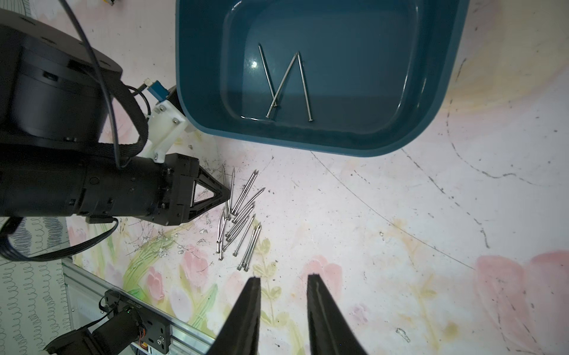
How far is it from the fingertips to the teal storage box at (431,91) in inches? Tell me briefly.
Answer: My estimate: 6.3 inches.
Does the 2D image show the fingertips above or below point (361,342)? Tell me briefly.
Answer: In the 2D image, the fingertips are above point (361,342).
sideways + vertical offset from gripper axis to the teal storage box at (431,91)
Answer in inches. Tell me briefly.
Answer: Shift 4.2 inches to the right and 2.9 inches up.
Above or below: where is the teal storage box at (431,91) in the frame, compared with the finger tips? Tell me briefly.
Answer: The teal storage box at (431,91) appears above the finger tips in the frame.
